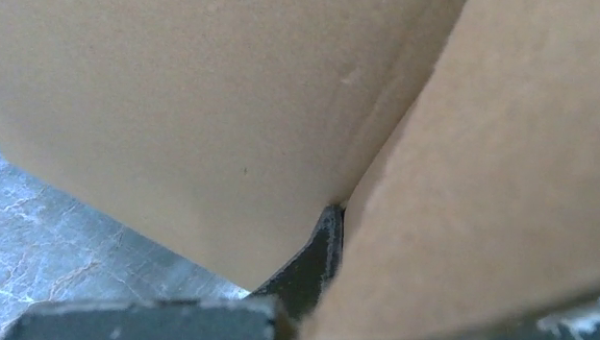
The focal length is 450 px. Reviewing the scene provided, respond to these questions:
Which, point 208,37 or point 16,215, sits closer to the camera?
point 208,37

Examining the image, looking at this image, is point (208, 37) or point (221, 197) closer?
point (208, 37)

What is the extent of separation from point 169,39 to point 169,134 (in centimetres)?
3.8

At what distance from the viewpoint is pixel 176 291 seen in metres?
0.311

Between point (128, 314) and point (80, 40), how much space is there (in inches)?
4.73

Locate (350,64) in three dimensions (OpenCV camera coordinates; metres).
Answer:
(0.010, -0.022, 0.091)

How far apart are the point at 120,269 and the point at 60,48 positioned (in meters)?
0.193

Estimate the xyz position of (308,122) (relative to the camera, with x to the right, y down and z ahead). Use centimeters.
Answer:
(0.2, -1.1, 10.8)

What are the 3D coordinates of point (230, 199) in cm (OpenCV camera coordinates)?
(-2.3, 1.0, 15.5)

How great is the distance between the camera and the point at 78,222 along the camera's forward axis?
0.991 ft

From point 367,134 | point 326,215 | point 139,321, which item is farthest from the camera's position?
point 326,215

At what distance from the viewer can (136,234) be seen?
12.28 inches

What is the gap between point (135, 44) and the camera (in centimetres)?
12.2

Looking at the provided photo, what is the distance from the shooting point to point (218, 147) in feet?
0.443

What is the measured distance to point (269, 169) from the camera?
0.430 feet

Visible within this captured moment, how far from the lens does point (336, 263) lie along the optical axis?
0.304ft

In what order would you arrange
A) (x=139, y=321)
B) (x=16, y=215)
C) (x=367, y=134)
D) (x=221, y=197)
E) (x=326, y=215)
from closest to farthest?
1. (x=139, y=321)
2. (x=367, y=134)
3. (x=326, y=215)
4. (x=221, y=197)
5. (x=16, y=215)

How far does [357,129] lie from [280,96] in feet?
0.065

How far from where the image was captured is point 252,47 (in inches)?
3.93

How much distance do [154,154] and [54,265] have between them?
176 millimetres

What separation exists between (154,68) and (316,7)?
57mm

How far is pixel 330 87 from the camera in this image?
0.097 m
